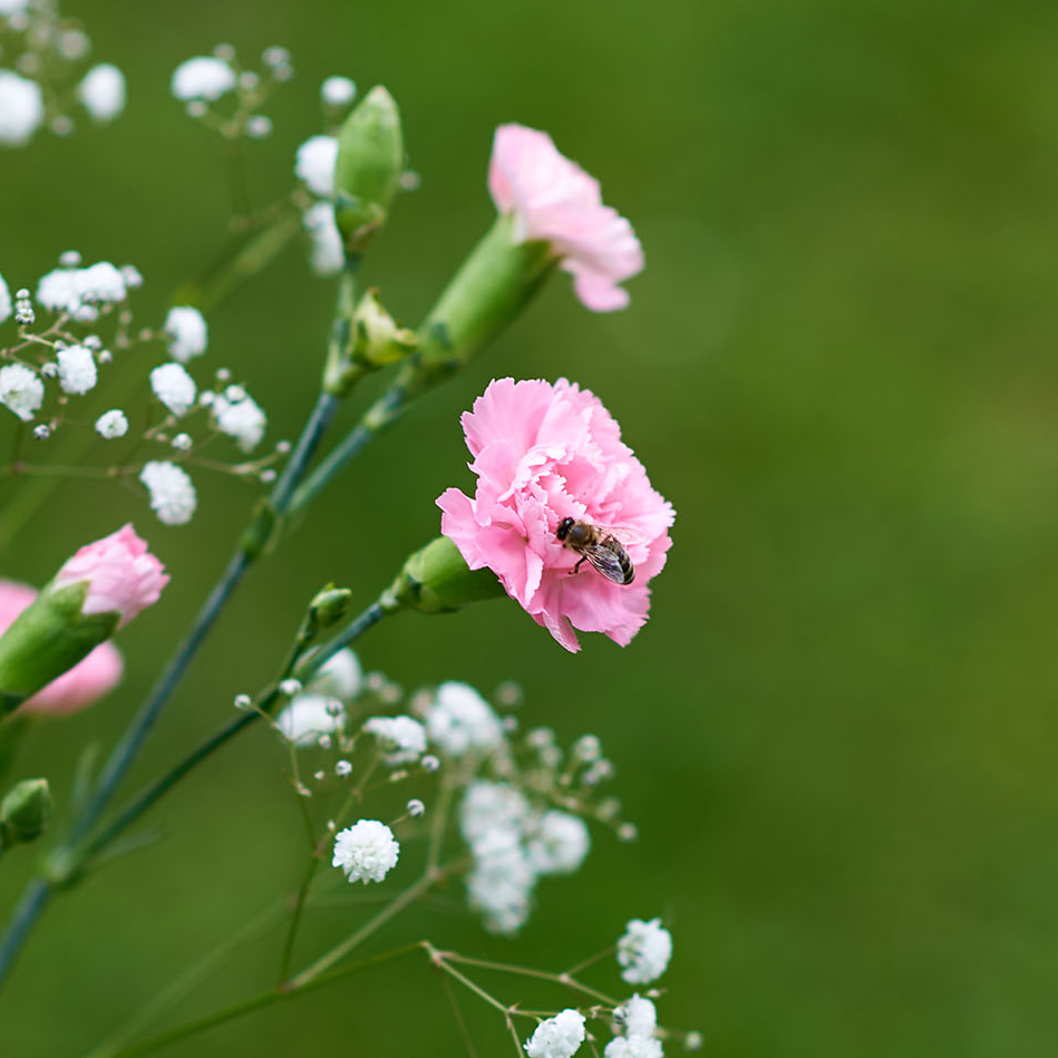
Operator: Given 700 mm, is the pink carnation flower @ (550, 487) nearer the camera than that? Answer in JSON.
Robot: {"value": true}
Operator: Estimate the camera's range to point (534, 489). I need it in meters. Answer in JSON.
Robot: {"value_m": 0.292}
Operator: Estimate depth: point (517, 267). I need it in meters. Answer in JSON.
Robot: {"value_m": 0.340}
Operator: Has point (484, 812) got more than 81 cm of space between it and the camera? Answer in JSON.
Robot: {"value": false}
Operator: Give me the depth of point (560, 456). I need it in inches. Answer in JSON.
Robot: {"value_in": 11.6}
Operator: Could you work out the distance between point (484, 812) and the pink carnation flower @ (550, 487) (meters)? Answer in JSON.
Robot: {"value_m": 0.075}
